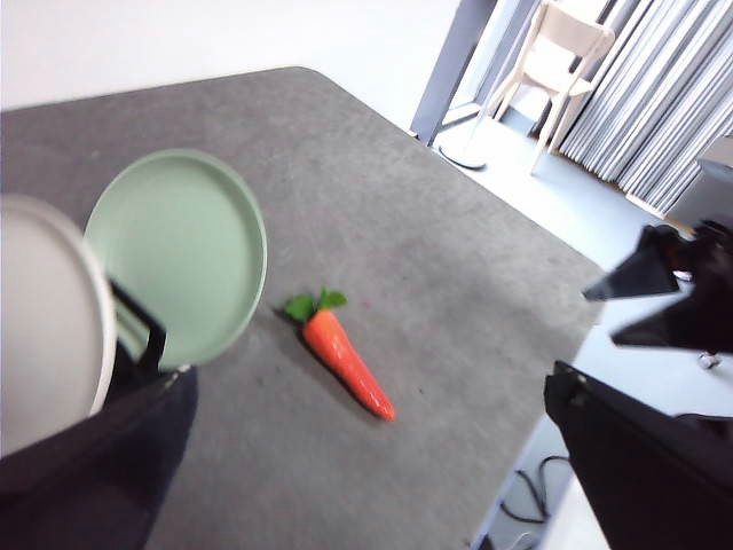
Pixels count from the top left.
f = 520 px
Prompt: Teleop check — nudging the hand 600 millimeters forward, would it still be short of the green plate at (179,257)? Answer yes or no.
Response: no

Prompt: What side-to-side motion aligns the claw with the carrot at (347,363)?
Response: left 29 millimeters

Prompt: left or right of the gripper, the green plate at (179,257)?
Response: left

Prompt: Teleop check — nudging the hand 100 millimeters forward, would it still be short of the carrot at (347,363)? Answer yes or no.
Response: yes

